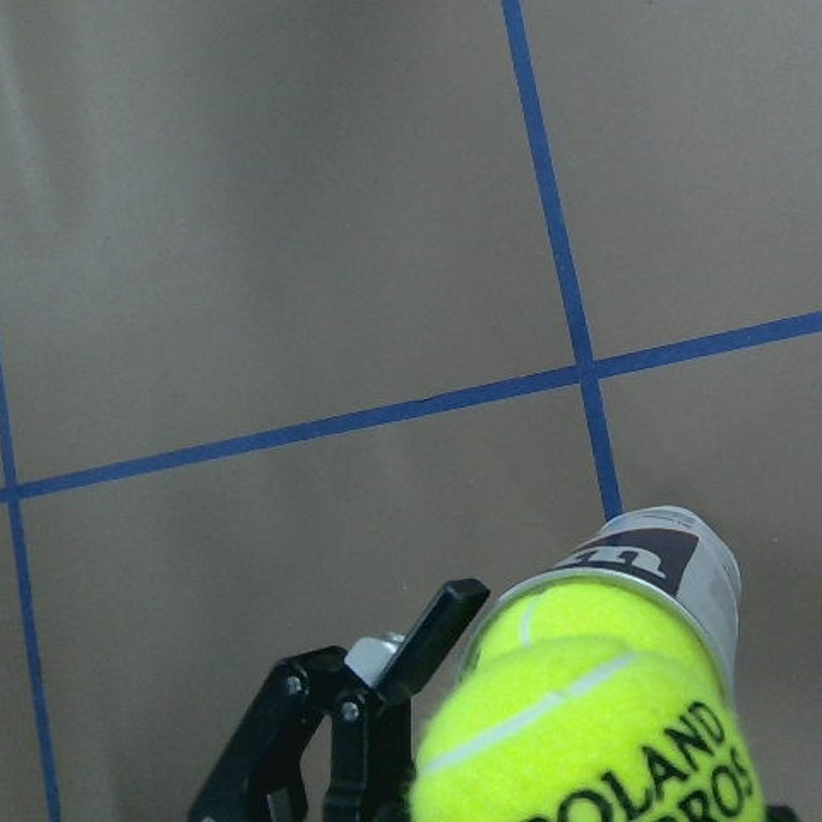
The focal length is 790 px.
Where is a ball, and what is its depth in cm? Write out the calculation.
Pixel: (576, 728)
Endpoints: (425, 729), (737, 729)
Size in pixels = 737 - 425 = 312 px
True size ~ 5.1 cm
Distance = focal length * true size / size in pixels = 790 * 5.1 / 312 = 12.9 cm
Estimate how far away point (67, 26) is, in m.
0.525
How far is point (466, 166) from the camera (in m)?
0.446
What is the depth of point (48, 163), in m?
0.527
